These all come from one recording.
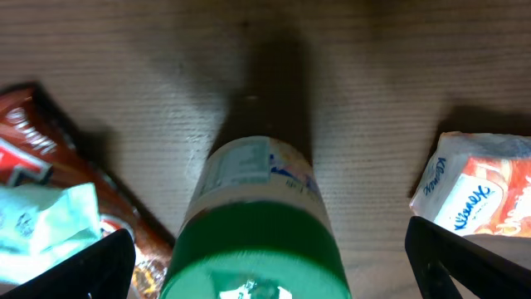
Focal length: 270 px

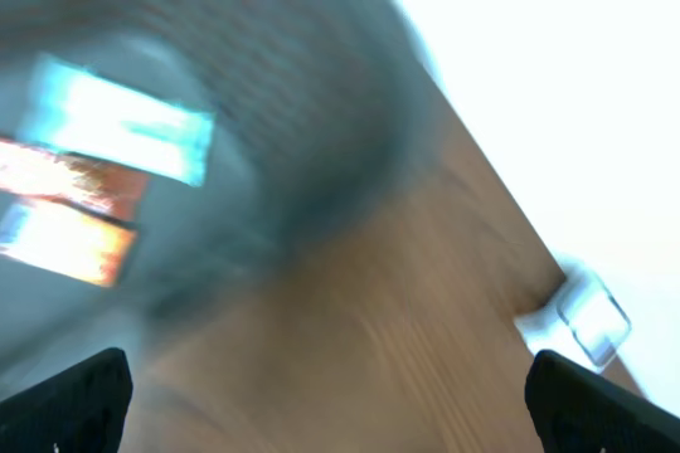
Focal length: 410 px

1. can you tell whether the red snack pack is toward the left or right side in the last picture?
left
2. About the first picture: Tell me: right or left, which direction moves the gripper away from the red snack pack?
right
